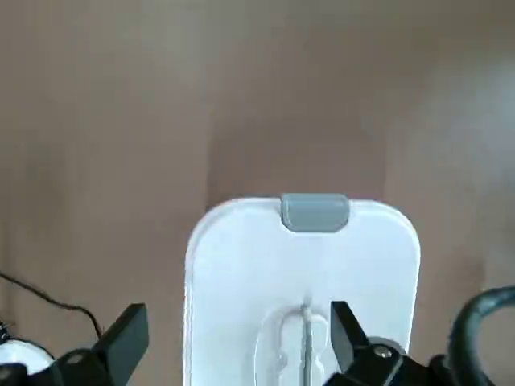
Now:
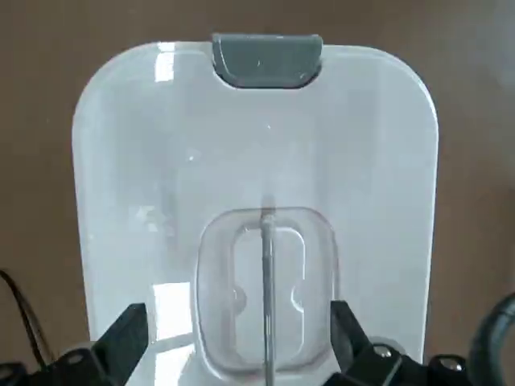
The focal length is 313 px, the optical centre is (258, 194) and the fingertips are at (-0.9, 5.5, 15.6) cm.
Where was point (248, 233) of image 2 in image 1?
[292, 319]
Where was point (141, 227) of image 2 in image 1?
[226, 316]
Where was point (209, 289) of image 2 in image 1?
[263, 355]
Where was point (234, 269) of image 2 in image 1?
[281, 341]
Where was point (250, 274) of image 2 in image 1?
[291, 344]
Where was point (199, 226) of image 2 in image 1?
[262, 315]
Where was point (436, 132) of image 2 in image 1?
[418, 259]
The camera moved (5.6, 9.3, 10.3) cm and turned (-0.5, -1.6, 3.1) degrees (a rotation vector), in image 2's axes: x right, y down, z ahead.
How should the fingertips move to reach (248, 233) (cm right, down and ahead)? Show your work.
Same point in image 1: (292, 319)
Lens distortion: small
Corrected for the turn = (292, 319) rotated by (0.5, 1.6, -3.1) degrees = (307, 314)
Parallax in y = 314 - 233 = 81 px
Pixels from centre = 314 - 194 = 120 px
Depth = (focal length * move down - pixels from centre * move ahead) / parallax = (313 * 9.3 - 120 * 10.3) / 81 = (2910.9 - 1236) / 81 = 1674.9 / 81 = 20.7 cm
Right of the camera = (x - centre x) * depth / focal length = (248 - 258) * 20.7 / 313 = -0.7 cm
Down from the camera = (y - centre y) * depth / focal length = (233 - 194) * 20.7 / 313 = 2.6 cm
From the fingertips = (right, down, depth) - fingertips = (-0.7, 2.6, 20.7) - (-0.9, 5.5, 15.6) = (0.2, -2.9, 5.1) cm
Would closing now pinch that exact spot? no
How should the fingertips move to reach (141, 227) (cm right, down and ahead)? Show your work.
Same point in image 1: (226, 316)
Lens distortion: small
Corrected for the turn = (226, 316) rotated by (0.5, 1.6, -3.1) degrees = (241, 314)
Parallax in x = 241 - 141 = 100 px
Pixels from centre = 241 - 258 = -17 px
Depth = (focal length * move right - pixels from centre * move ahead) / parallax = (313 * 5.6 - (-17) * 10.3) / 100 = (1752.8 - (-175.1)) / 100 = 1927.9 / 100 = 19.3 cm
Right of the camera = (x - centre x) * depth / focal length = (141 - 258) * 19.3 / 313 = -7.2 cm
Down from the camera = (y - centre y) * depth / focal length = (227 - 194) * 19.3 / 313 = 2.0 cm
From the fingertips = (right, down, depth) - fingertips = (-7.2, 2.0, 19.3) - (-0.9, 5.5, 15.6) = (-6.3, -3.5, 3.7) cm
Would closing now pinch that exact spot? no
